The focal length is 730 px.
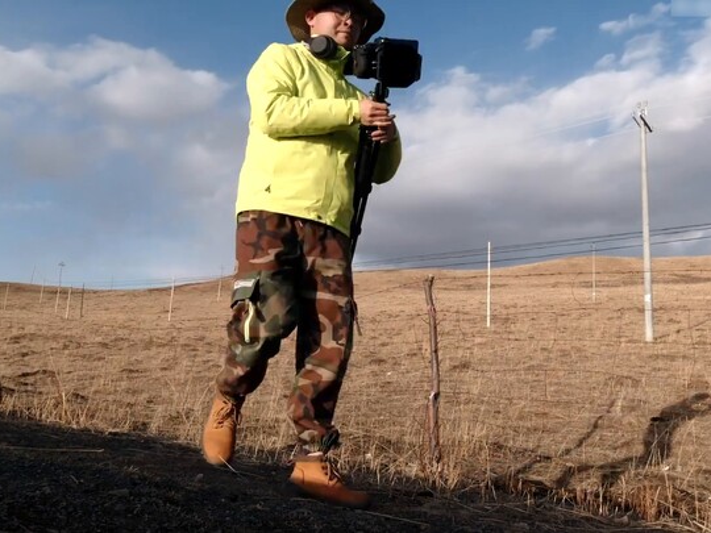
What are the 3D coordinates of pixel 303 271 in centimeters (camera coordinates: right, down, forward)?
(-21, 2, 296)

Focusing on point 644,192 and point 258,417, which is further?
point 644,192

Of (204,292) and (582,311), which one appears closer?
(582,311)

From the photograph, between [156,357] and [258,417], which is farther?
[156,357]

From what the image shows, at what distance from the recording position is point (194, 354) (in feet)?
45.0

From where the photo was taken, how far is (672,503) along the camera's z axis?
3697 mm

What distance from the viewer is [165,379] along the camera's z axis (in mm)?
9944

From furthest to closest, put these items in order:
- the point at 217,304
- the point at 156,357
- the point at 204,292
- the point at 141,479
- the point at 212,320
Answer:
1. the point at 204,292
2. the point at 217,304
3. the point at 212,320
4. the point at 156,357
5. the point at 141,479

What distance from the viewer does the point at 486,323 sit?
1978cm

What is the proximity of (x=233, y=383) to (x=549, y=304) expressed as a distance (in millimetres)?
23755

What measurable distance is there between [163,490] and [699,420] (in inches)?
258

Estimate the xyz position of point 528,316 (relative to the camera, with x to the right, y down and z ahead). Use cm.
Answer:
(505, 146, 2130)

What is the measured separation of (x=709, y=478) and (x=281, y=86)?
402cm

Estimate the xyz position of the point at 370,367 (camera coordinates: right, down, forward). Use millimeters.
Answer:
(229, 1542, 11074)

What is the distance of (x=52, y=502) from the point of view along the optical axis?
6.24ft

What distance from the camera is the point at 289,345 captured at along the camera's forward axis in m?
16.3

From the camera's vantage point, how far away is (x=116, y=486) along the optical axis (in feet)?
7.17

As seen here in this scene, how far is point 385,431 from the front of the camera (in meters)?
6.16

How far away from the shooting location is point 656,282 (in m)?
42.1

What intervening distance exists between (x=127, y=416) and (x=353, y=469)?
2.89 metres

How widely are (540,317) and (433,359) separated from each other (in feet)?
53.7

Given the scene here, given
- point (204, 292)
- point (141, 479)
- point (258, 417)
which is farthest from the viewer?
point (204, 292)

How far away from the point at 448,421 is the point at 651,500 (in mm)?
2630
